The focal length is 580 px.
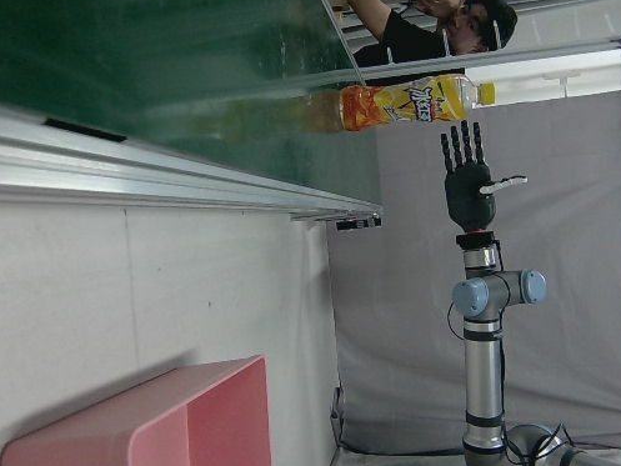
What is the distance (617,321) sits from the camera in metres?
1.60

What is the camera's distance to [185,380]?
592mm

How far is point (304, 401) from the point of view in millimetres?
1316

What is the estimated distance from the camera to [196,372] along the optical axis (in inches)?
24.80

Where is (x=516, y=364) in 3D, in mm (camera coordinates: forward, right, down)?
(1658, 597, 380)

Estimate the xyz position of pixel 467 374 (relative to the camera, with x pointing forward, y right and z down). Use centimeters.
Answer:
(124.8, 34.2, 30.6)

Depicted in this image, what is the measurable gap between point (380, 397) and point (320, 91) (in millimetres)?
1276

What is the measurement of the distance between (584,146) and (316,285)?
33.70 inches

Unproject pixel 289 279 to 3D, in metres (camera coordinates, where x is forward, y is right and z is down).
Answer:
(1.261, -0.046, 0.100)

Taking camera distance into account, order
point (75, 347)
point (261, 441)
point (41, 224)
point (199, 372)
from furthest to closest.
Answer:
point (261, 441), point (199, 372), point (75, 347), point (41, 224)

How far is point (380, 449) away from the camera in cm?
170.1

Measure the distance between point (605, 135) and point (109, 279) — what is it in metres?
1.48

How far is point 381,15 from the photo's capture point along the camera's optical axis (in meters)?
1.89

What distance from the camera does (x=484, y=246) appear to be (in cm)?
131.4

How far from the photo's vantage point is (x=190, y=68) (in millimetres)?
281

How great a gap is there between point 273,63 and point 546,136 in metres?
1.38

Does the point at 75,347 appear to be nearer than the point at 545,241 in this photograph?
Yes

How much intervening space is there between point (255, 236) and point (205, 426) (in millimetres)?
407

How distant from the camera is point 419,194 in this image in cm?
168.1

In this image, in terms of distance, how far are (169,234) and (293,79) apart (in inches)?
11.11

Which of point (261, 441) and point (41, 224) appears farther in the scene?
point (261, 441)

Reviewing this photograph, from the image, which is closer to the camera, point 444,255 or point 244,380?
point 244,380

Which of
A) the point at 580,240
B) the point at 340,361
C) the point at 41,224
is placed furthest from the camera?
the point at 340,361
